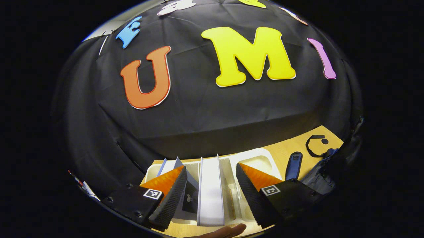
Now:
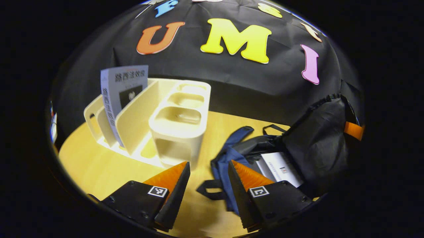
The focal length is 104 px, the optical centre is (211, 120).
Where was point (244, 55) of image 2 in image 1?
[272, 76]
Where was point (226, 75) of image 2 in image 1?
[263, 110]
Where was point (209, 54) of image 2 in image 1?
[230, 87]
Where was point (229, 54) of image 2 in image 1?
[255, 79]
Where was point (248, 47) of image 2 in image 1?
[272, 62]
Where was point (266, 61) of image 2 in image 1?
[294, 75]
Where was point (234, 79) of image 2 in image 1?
[272, 111]
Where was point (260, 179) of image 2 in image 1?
on the gripper
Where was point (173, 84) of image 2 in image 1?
[226, 163]
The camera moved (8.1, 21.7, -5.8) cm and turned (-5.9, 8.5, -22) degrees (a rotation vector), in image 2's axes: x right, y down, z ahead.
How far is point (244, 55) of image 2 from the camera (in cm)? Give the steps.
Match in image 1: (272, 76)
Lens distortion: too large to triangulate
Estimated depth: about 37.5 cm
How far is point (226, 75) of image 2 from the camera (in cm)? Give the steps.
Match in image 1: (263, 110)
Lens distortion: too large to triangulate
Estimated depth: about 43.3 cm
